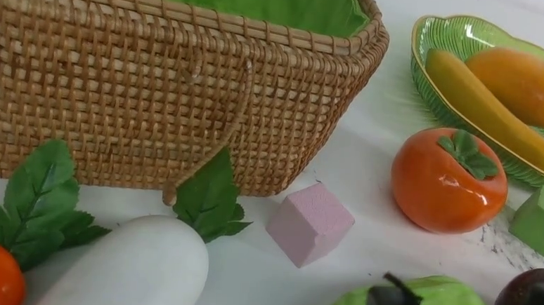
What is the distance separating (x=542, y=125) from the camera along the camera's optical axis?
636 millimetres

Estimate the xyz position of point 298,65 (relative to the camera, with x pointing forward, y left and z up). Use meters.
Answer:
(0.349, -0.014, 0.047)

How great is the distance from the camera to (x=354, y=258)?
1.399 feet

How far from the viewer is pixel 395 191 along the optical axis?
1.550 ft

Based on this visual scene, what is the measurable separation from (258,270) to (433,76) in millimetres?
296

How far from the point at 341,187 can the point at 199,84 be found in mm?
174

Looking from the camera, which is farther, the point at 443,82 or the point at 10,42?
the point at 443,82

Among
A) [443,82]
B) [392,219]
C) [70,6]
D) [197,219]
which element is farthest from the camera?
[443,82]

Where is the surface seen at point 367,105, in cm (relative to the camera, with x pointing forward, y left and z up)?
(57.3, -8.4, 4.2)

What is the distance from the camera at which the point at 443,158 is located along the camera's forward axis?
442 millimetres

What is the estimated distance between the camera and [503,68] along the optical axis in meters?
0.64

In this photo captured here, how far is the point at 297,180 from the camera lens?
1.502ft

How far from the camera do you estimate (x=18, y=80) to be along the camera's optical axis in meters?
0.31

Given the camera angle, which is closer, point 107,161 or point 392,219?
point 107,161

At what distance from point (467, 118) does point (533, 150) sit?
0.195 ft

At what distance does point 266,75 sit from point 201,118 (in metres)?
0.04

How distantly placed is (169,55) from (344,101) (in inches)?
4.69

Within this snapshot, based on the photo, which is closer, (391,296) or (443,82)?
(391,296)

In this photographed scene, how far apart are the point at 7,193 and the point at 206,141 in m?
0.12

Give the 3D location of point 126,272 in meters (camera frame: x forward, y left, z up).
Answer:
(0.284, 0.066, -0.055)

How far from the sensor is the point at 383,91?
601 mm

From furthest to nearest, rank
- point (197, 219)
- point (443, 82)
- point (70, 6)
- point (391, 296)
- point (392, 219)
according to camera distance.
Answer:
point (443, 82)
point (392, 219)
point (197, 219)
point (70, 6)
point (391, 296)

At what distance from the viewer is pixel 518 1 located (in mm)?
868
